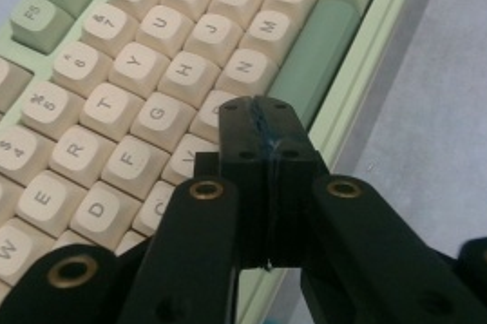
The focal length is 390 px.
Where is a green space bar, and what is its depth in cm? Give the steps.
Pixel: (317, 51)
Endpoints: (293, 47), (337, 69)
Size in pixels = sqrt((337 - 293)**2 + (69 - 47)**2) = 49 px
True size ~ 1.7 cm
Depth = focal length * true size / size in pixels = 390 * 1.7 / 49 = 13.5 cm
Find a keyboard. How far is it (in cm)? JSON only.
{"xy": [163, 26], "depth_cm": 14.6}
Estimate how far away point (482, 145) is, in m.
0.14
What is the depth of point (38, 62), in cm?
15.0
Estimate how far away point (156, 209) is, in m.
0.12
